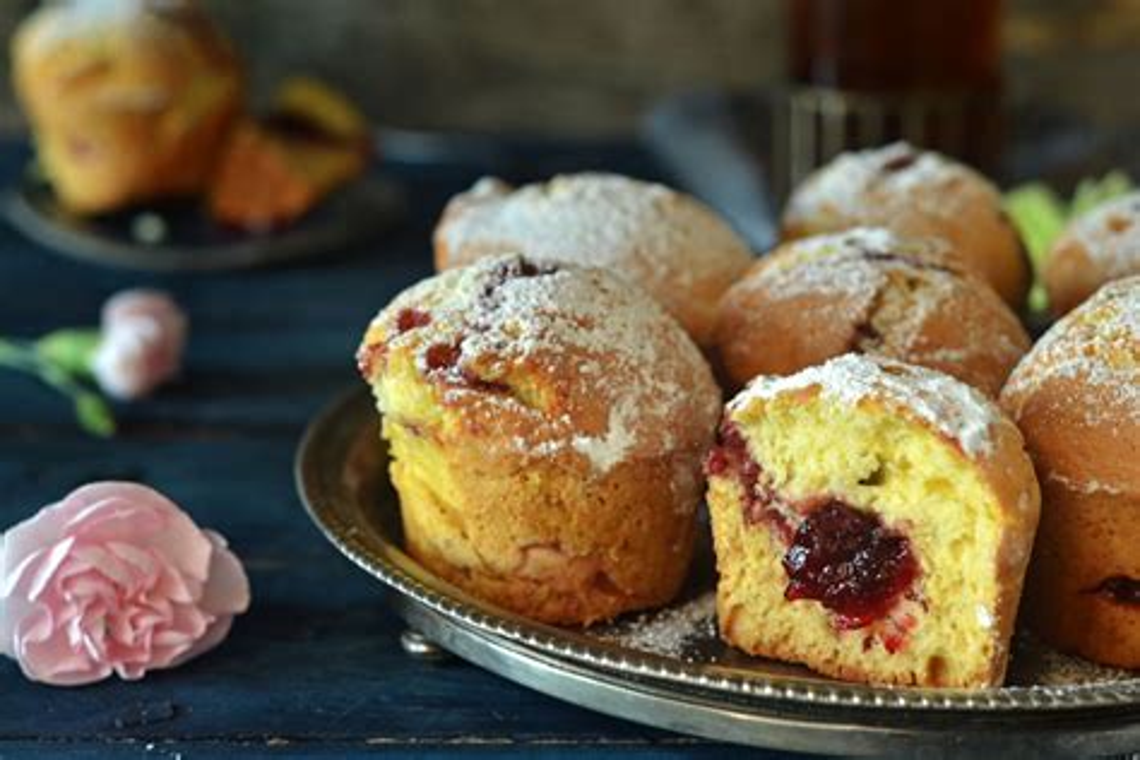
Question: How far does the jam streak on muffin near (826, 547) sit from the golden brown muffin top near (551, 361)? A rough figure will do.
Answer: About 7 centimetres

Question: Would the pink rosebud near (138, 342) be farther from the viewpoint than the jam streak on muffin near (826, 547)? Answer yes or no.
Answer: Yes

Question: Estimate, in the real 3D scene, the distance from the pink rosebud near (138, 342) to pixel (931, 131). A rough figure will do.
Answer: About 26 centimetres

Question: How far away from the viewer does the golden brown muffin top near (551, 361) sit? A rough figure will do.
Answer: About 53 centimetres

